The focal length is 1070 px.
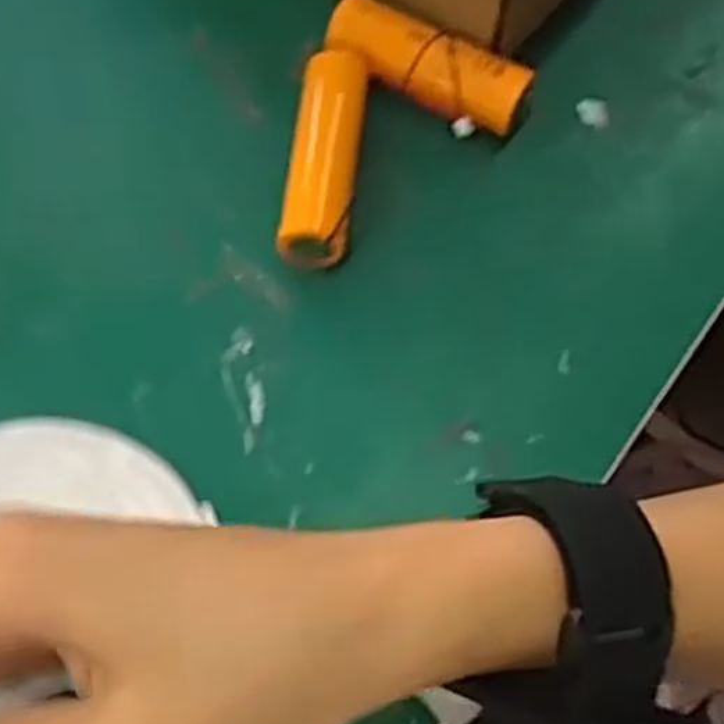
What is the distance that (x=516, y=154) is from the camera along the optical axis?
38.5 cm

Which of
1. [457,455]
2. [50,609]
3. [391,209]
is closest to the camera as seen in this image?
[50,609]

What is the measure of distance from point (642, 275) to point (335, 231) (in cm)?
10.4

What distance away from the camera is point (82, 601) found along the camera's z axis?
0.614 feet

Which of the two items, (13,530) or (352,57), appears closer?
(13,530)

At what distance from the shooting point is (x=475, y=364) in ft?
1.152

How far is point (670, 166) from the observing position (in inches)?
15.35

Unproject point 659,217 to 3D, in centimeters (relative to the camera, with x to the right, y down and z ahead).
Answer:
(10.1, -4.8, 38.0)

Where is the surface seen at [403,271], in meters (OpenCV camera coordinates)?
(0.013, -0.029, 0.364)

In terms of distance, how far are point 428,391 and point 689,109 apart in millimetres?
147

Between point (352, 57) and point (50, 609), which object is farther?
point (352, 57)

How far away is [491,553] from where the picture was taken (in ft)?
0.699

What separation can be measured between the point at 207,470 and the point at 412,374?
2.88 inches

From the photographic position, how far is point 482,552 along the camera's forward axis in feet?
0.697

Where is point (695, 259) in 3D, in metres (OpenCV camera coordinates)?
(0.111, -0.033, 0.372)

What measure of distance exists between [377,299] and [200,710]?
19.6 centimetres

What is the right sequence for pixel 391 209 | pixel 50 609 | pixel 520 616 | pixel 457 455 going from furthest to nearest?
pixel 391 209 > pixel 457 455 > pixel 520 616 > pixel 50 609

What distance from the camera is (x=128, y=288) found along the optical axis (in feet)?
1.184

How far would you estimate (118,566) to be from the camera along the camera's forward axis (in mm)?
191

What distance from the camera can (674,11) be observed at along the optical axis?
0.423 metres

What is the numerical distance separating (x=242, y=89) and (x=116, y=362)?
11.7cm

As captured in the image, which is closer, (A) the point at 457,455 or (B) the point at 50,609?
(B) the point at 50,609

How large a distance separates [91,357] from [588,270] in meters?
0.167
